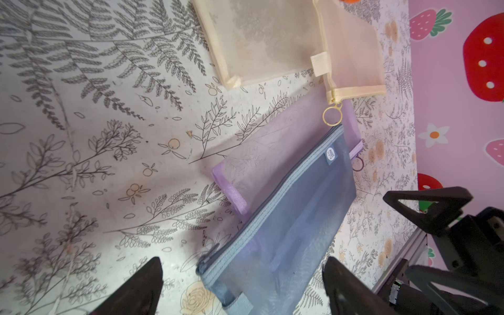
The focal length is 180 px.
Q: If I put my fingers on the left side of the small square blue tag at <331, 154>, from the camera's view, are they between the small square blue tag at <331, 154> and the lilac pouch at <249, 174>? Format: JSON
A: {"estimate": "yes"}
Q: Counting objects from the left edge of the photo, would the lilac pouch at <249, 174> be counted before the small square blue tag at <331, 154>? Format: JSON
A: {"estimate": "yes"}
